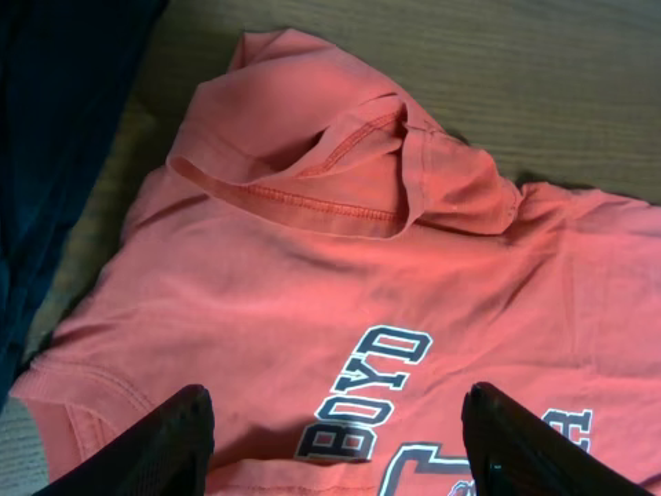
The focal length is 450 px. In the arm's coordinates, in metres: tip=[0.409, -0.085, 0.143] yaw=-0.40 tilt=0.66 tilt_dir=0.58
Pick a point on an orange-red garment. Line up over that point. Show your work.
Orange-red garment: pixel (340, 277)
Where the gripper would land: (221, 334)
Offset right in the picture ~ 0.063 m
Offset up in the picture ~ 0.030 m
Picture right, in the arm's axes = (cos(yaw), sin(yaw)) = (cos(-0.40), sin(-0.40)) = (0.921, -0.389)
Picture up, in the arm's axes = (-sin(yaw), cos(yaw)) = (0.389, 0.921)
Move = offset right * picture right + offset up * picture up = 0.063 * (0.921, -0.389) + 0.030 * (0.389, 0.921) = (0.070, 0.003) m
Target = tip + move = (0.409, -0.085) + (0.070, 0.003) = (0.479, -0.082) m
Length of the move = sqrt(0.070**2 + 0.003**2) = 0.070 m
Lined up before moving (within 0.02 m)? 0.070 >= 0.02, so no
